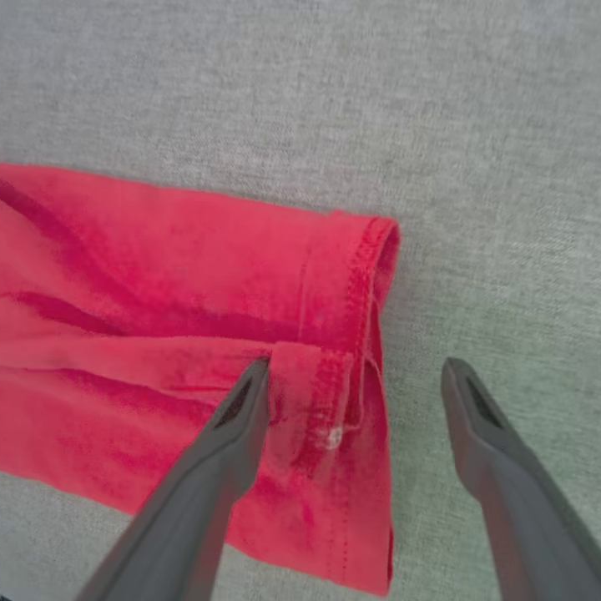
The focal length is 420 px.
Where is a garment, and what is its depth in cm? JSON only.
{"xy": [53, 303], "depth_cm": 13.7}
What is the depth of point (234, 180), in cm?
14.0
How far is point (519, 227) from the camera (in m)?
0.124
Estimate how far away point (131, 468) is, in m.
0.141
